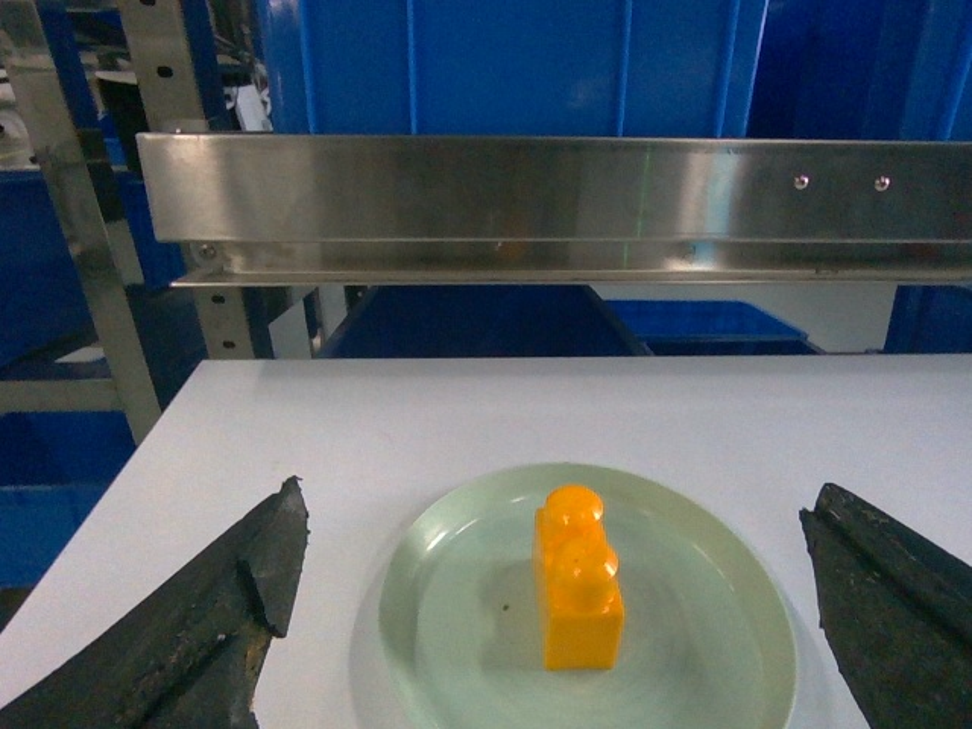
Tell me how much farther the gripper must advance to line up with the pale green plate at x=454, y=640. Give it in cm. Roughly 10.2 cm.
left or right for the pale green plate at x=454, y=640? Left, no doubt.
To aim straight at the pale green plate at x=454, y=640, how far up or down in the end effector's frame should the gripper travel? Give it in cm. Jog 16.9 cm down.
